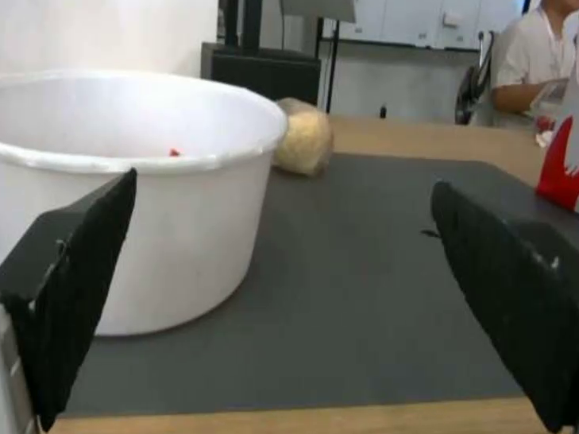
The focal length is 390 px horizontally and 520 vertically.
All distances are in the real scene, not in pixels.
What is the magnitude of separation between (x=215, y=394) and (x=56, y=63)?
72.1 cm

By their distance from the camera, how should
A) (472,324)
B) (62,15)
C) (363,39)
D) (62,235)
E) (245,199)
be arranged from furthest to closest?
(363,39) > (62,15) > (472,324) > (245,199) > (62,235)

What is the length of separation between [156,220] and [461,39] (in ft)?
10.67

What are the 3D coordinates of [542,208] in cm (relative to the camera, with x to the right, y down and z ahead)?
(31.4, -0.9, 50.5)

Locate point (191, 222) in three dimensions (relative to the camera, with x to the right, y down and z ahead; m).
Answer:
(-0.053, 0.002, 0.203)

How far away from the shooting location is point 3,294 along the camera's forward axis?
0.231 ft

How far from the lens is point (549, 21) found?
2023 millimetres

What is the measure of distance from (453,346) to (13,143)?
0.33 meters

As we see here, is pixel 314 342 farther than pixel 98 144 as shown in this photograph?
No

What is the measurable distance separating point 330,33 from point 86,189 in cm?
269.3

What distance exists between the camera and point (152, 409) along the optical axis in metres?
0.19

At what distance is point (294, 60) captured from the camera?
2.132 ft

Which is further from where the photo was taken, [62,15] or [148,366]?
[62,15]

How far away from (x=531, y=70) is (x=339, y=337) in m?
2.14

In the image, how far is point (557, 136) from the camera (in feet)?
1.70

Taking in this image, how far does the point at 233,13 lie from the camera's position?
1.36m

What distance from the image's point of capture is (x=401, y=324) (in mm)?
274

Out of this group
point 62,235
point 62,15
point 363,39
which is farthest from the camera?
point 363,39

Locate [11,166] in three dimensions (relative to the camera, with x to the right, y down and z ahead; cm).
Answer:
(-13.0, -1.7, 16.5)

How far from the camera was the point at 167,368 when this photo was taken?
0.689 ft

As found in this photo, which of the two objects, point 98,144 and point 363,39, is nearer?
point 98,144

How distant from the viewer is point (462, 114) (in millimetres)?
2283

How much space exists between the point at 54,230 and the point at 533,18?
2.41 metres
